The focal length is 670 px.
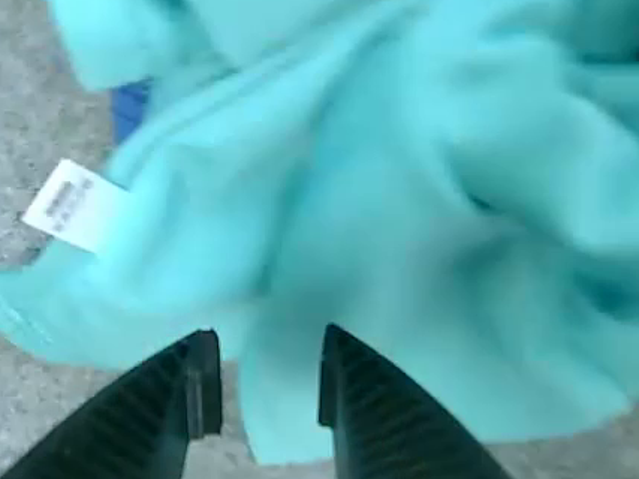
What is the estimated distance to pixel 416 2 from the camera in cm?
14.7

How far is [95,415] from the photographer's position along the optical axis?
4.01 inches

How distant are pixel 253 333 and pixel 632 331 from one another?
88mm

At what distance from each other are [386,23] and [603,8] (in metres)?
0.051

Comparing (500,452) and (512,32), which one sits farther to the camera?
(500,452)

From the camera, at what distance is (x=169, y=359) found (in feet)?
0.393

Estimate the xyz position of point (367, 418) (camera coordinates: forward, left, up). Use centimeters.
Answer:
(10.7, -0.7, -2.8)

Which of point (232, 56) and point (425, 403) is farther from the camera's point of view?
point (232, 56)

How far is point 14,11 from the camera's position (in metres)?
0.149

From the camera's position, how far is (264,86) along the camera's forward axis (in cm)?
14.8

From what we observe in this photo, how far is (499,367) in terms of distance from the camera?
164 millimetres

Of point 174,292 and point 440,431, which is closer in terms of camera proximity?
point 440,431

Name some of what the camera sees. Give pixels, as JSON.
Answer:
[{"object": "crumpled teal shirt", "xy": [410, 150]}]

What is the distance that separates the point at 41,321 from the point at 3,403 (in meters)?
0.032

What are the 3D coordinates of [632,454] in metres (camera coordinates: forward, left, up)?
(0.205, -0.090, -0.062)

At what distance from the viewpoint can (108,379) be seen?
0.182 metres

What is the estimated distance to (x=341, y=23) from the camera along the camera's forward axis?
0.148 meters

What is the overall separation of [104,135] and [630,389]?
139 mm
